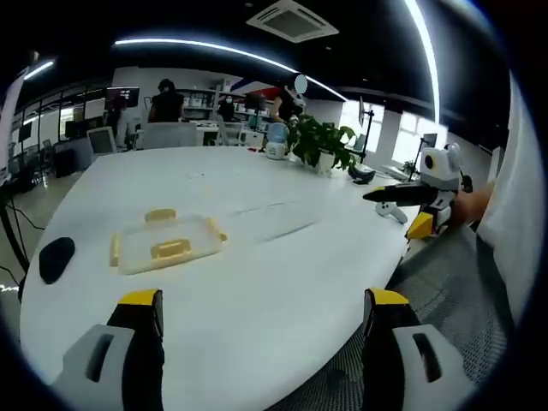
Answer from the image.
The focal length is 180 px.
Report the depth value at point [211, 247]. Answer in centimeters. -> 27.2 centimeters
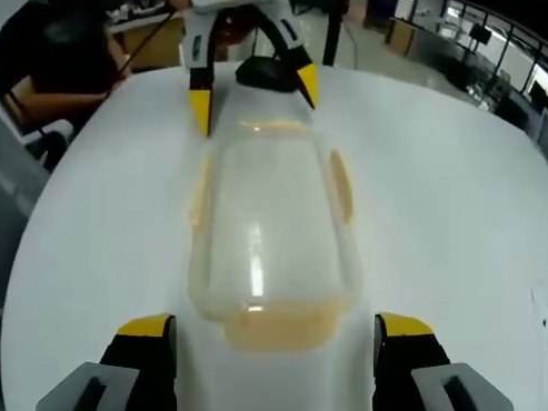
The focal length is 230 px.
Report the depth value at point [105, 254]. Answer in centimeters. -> 14.5 centimeters
